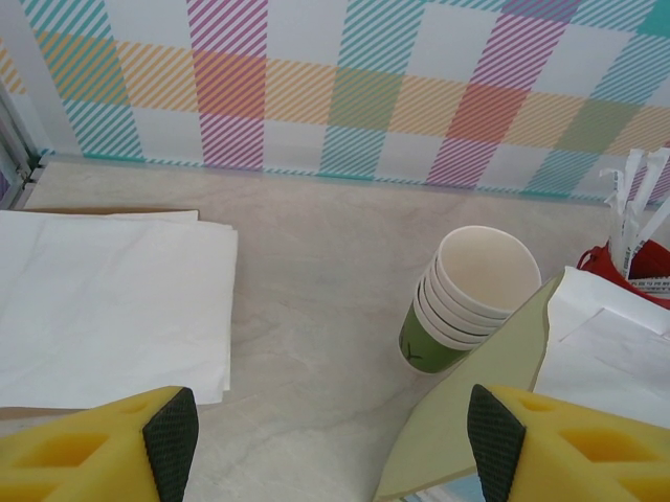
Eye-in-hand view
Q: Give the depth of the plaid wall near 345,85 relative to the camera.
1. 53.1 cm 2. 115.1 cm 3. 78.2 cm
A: 1
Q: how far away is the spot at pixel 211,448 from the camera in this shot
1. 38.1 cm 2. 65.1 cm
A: 1
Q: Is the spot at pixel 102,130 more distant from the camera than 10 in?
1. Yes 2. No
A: 1
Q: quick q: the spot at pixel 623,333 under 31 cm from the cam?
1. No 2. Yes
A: 2
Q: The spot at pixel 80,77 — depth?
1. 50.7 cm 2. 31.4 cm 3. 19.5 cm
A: 1
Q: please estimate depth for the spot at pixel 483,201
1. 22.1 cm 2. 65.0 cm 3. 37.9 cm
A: 2
